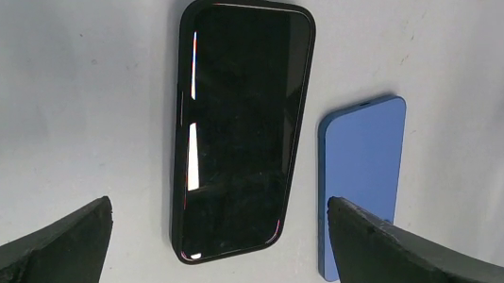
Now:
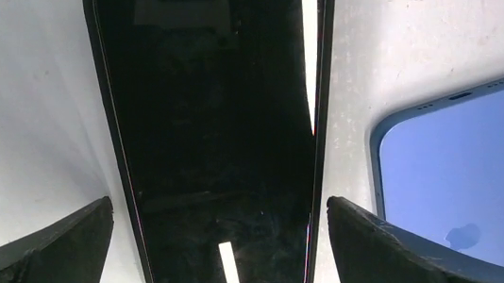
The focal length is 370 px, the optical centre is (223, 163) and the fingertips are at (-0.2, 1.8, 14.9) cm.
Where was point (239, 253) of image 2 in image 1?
[241, 205]
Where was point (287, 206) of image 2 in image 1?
[274, 169]
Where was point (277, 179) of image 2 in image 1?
[271, 150]
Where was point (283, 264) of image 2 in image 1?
[266, 213]
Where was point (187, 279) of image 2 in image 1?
[205, 227]
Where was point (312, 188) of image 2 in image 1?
[290, 159]
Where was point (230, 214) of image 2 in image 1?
[241, 174]
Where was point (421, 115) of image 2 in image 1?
[347, 113]
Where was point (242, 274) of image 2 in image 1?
[240, 222]
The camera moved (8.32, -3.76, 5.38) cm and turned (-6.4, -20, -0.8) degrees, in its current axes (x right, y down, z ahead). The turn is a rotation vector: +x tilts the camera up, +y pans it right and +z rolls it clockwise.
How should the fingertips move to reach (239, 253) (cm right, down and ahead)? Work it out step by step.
Match in image 1: (241, 205)
Lens distortion: small
Corrected for the turn = (241, 205) rotated by (6.4, 20, 0.8) degrees = (378, 166)
Shift in x = 378 − 239 = 139 px
Pixels from centre = 378 − 223 = 155 px
Depth = (focal length × move right − pixels from centre × move ahead) / shift = (370 × 8.32 − 155 × 5.38) / 139 = (3078.4 − 833.9) / 139 = 2244.5 / 139 = 16.1 cm
Right of the camera = (x − centre x) × depth / focal length = (239 − 223) × 16.1 / 370 = 0.7 cm
Down from the camera = (y − centre y) × depth / focal length = (253 − 163) × 16.1 / 370 = 3.9 cm
From the fingertips = (right, down, depth) − fingertips = (0.7, 3.9, 16.1) − (-0.2, 1.8, 14.9) = (0.9, 2.1, 1.2) cm
Between the fingers? no
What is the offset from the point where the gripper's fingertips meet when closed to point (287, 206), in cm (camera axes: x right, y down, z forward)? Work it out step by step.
Match in image 1: (274, 169)
Lens distortion: small
Corrected for the turn = (274, 169) rotated by (6.4, 20, 0.8) degrees = (419, 127)
Shift in x = 419 − 287 = 132 px
Pixels from centre = 419 − 223 = 196 px
Depth = (focal length × move right − pixels from centre × move ahead) / shift = (370 × 8.32 − 196 × 5.38) / 132 = (3078.4 − 1054.48) / 132 = 2023.92 / 132 = 15.3 cm
Right of the camera = (x − centre x) × depth / focal length = (287 − 223) × 15.3 / 370 = 2.6 cm
Down from the camera = (y − centre y) × depth / focal length = (206 − 163) × 15.3 / 370 = 1.8 cm
From the fingertips = (right, down, depth) − fingertips = (2.6, 1.8, 15.3) − (-0.2, 1.8, 14.9) = (2.8, 0.0, 0.4) cm
Between the fingers? maybe
